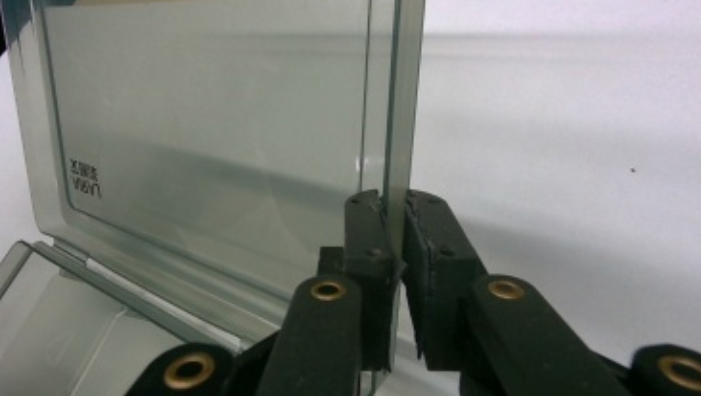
what is distance of the point at (472, 377) to the camera
Roughly is fine. Reply in plain English. -> It's about 7 cm away.
How far apart are the point at (493, 326) and the point at (567, 173) in real space, point to point? Roughly is fine. Reply in plain English. -> Estimated: 11 cm.
Is the point at (573, 263) located more distant from the camera compared to the point at (493, 326)? Return a boolean. -> True
How far away does the point at (62, 387) sit from the point where this was shot? Roughly is fine. Reply in plain English. -> 19 cm, roughly.
distance from the point at (77, 69) to the point at (472, 377)? Roughly is fine. Reply in plain English. -> My estimate is 19 cm.
